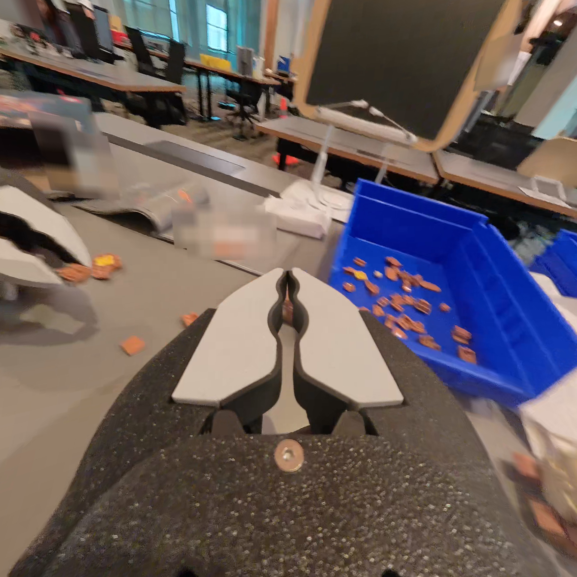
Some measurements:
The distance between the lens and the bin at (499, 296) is 294 millimeters.
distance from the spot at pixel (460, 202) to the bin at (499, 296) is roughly 1617 millimeters
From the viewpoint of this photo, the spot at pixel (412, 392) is 67 millimeters away.
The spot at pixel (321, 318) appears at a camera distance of 92 millimeters.
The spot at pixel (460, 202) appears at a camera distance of 1553 millimeters.
